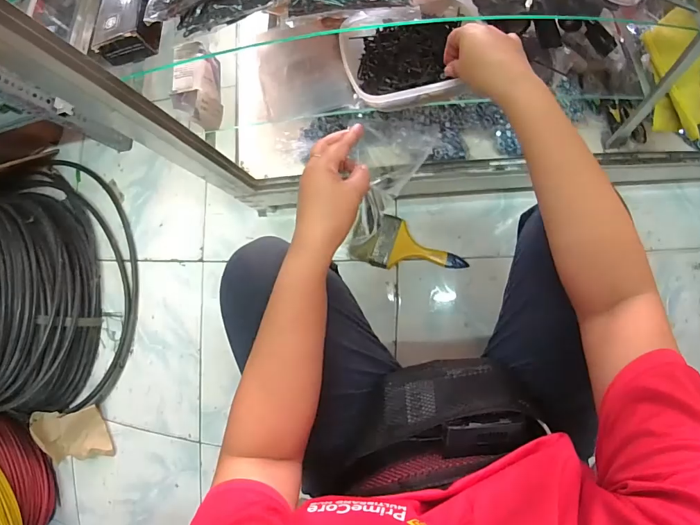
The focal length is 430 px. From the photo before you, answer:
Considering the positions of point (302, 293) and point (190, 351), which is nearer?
point (302, 293)

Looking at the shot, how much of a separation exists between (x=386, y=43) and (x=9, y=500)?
127.3 cm

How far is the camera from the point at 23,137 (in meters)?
0.905

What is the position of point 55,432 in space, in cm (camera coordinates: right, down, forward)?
(-73.1, 46.7, 84.9)

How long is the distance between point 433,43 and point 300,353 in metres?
0.385

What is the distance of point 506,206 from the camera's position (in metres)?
0.797

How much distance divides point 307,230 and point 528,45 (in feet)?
1.658

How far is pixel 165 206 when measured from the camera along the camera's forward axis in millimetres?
927

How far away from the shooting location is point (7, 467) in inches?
29.93

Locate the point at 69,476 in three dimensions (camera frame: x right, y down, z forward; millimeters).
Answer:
(-751, 638, 908)

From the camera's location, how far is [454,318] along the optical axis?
2.609ft

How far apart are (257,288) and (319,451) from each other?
0.643ft

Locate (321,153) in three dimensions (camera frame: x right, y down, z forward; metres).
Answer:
(-0.026, -0.108, 0.415)

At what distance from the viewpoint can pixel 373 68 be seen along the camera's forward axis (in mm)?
482

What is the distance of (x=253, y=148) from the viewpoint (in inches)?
28.70

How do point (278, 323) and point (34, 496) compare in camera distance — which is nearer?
point (278, 323)

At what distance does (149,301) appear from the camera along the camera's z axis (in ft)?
2.983

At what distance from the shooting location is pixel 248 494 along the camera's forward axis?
0.301 metres

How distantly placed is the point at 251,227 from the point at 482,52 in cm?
63.1

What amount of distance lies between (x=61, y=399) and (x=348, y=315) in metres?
0.886
